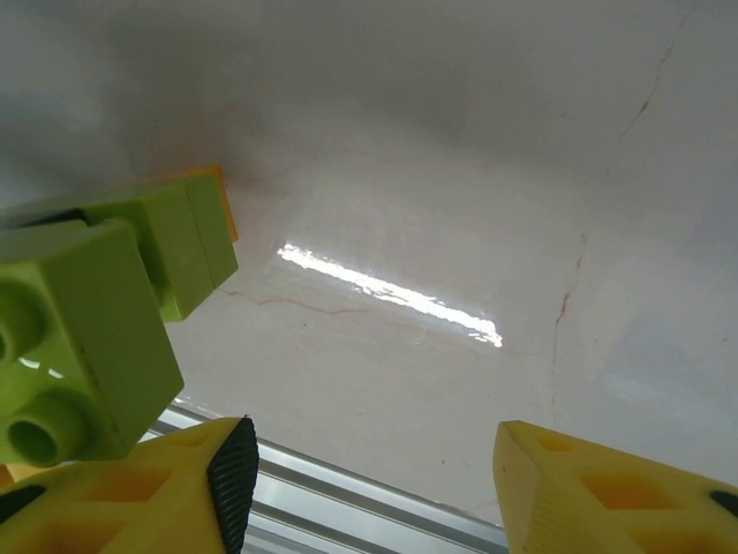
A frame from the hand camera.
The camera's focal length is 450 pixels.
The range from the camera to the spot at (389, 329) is 7.6 in.
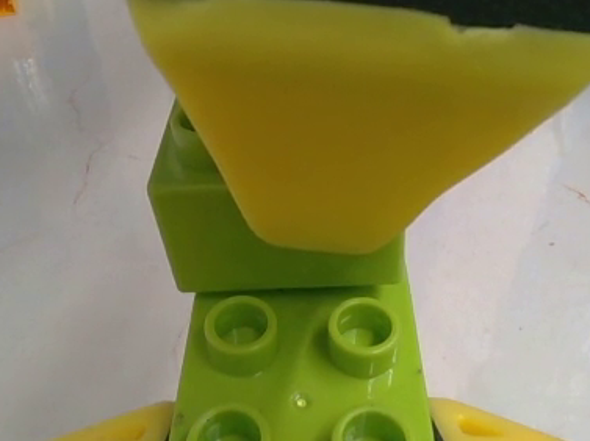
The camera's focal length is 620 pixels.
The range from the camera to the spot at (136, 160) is 11.0 in.
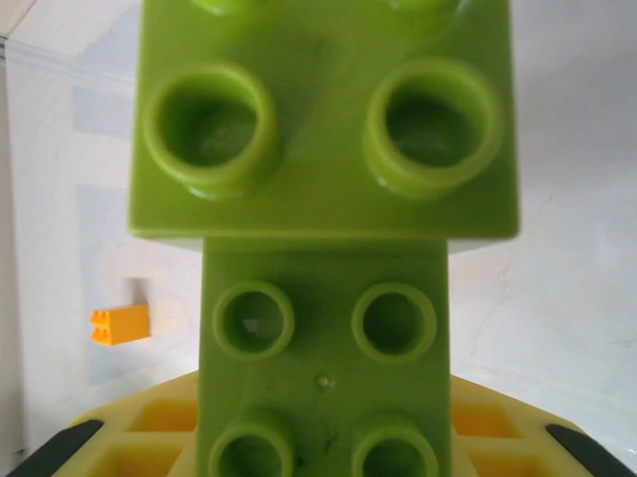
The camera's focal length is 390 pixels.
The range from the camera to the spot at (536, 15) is 6.4 in.
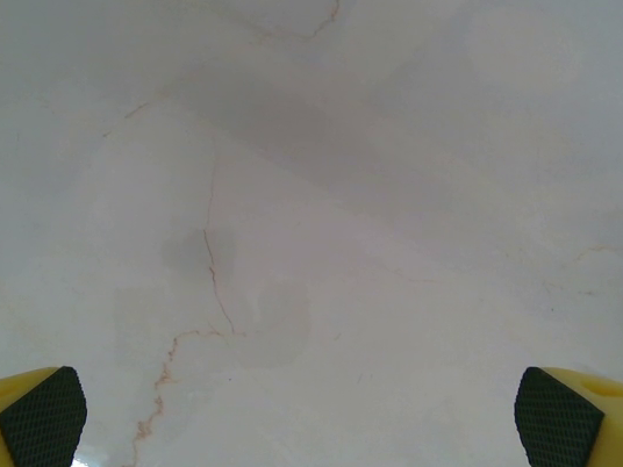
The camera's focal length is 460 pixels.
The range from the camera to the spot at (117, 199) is 7.6 in.
